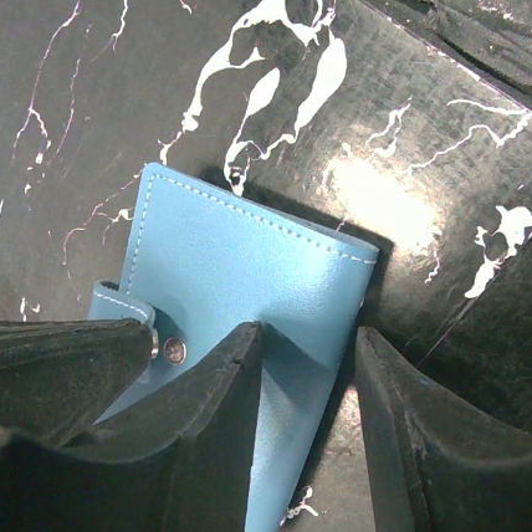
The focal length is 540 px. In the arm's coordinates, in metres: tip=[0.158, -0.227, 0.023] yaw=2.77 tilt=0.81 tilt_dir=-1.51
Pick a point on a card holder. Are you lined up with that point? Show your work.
Card holder: pixel (231, 264)
Where the gripper would land, going straight down: (307, 336)
Offset right in the picture ≈ -0.021 m
Offset up in the picture ≈ 0.020 m
Picture right, in the arm's axes = (cos(yaw), sin(yaw)) = (cos(2.77), sin(2.77)) = (-0.932, 0.363)
Picture up, in the arm's axes = (-sin(yaw), cos(yaw)) = (-0.363, -0.932)
Move = offset right × picture right + offset up × picture up = -0.021 × (-0.932, 0.363) + 0.020 × (-0.363, -0.932) = (0.012, -0.026) m
New position = tip + move = (0.158, -0.227) + (0.012, -0.026) = (0.170, -0.253) m
Distance to move = √(0.012² + (-0.026)²) = 0.029 m
Lined up (within 0.02 m)? 0.029 ≥ 0.02, so no
